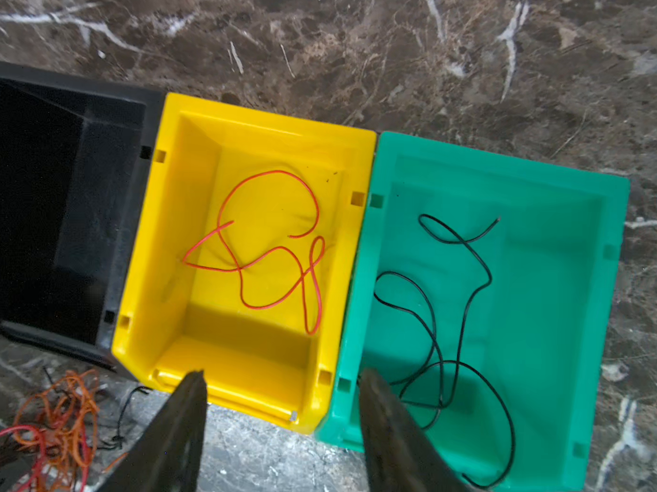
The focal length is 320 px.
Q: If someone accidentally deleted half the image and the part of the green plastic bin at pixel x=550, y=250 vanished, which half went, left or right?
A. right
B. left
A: A
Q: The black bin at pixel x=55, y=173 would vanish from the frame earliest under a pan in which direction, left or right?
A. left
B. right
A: B
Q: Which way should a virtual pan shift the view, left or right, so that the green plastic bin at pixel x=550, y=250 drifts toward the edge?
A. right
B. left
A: B
